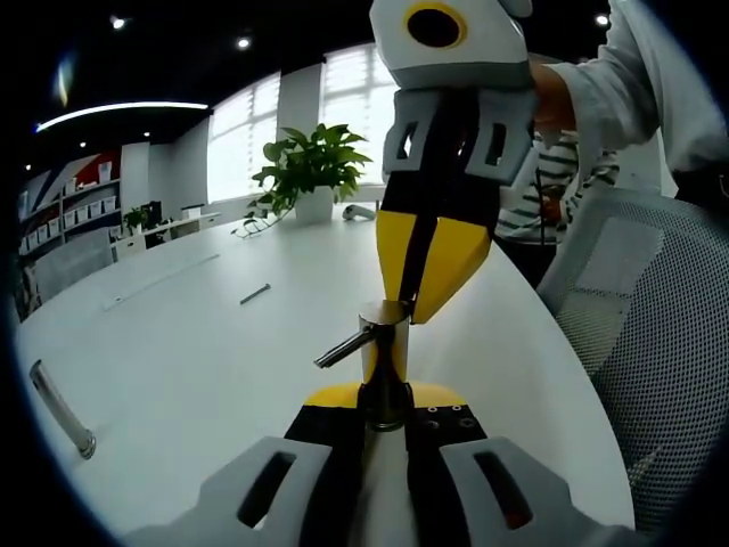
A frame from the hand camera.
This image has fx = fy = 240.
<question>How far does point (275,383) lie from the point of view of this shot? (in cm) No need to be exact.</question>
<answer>13 cm</answer>
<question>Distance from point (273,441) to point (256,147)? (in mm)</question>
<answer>3706 mm</answer>
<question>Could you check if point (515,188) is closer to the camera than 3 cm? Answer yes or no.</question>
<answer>No</answer>
